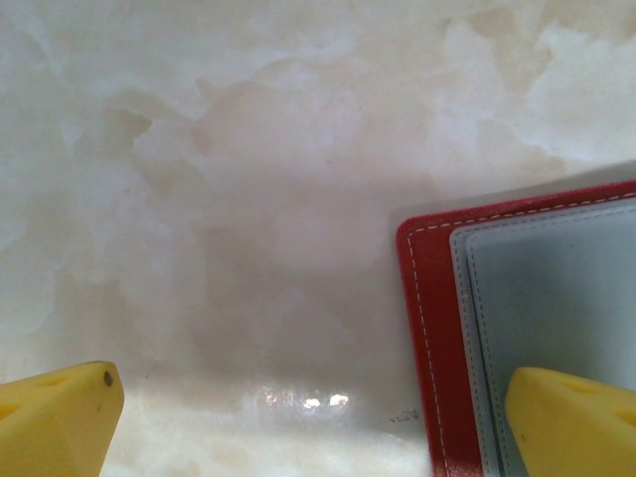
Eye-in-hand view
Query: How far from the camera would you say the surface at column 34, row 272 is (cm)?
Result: Approx. 11.5 cm.
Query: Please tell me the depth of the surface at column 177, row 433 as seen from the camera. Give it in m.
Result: Approx. 0.115 m.
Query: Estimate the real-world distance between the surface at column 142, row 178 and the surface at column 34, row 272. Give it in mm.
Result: Approx. 45 mm.
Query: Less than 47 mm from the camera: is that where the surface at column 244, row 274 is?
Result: No.
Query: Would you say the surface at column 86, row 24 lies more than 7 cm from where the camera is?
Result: Yes.
